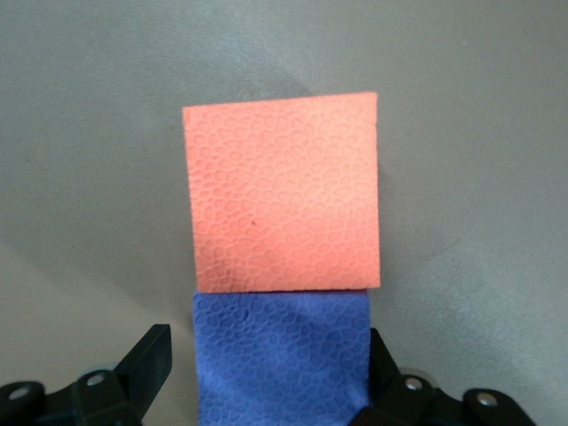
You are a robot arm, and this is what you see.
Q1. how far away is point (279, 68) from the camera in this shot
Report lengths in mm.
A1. 161 millimeters

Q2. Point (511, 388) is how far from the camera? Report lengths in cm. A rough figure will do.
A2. 17 centimeters

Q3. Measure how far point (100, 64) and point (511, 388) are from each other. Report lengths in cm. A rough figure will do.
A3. 26 centimeters

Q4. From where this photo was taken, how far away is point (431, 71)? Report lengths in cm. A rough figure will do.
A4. 16 centimeters

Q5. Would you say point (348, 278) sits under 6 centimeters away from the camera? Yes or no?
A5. No

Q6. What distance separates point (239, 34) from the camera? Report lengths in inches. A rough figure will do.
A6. 6 inches

